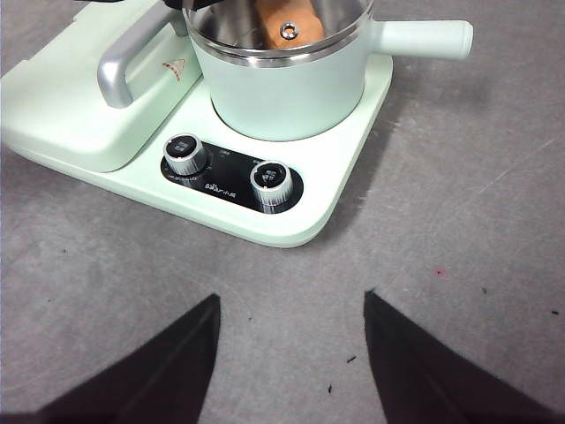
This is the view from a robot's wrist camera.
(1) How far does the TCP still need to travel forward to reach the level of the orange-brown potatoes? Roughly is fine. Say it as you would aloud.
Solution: twenty-six centimetres
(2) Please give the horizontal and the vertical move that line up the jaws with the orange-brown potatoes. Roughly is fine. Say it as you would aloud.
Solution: left by one centimetre, up by ten centimetres
